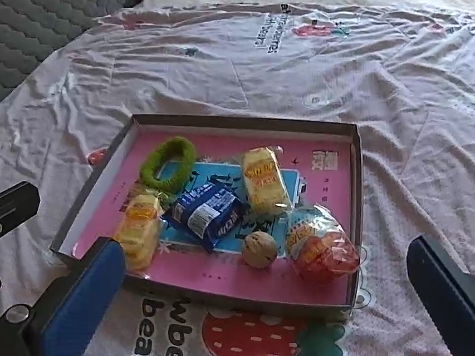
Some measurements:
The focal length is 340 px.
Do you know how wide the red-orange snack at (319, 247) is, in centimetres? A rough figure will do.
About 5 centimetres across.
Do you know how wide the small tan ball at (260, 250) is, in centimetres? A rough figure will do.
About 3 centimetres across.
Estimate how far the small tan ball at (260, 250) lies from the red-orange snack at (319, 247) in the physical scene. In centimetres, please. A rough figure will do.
approx 6 centimetres
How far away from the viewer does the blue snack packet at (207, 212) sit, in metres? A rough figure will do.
It's roughly 0.32 metres from the lens.
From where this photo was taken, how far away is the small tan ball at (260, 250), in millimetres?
I'd say 290 millimetres.
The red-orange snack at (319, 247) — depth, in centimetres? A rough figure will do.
It's 26 centimetres away.
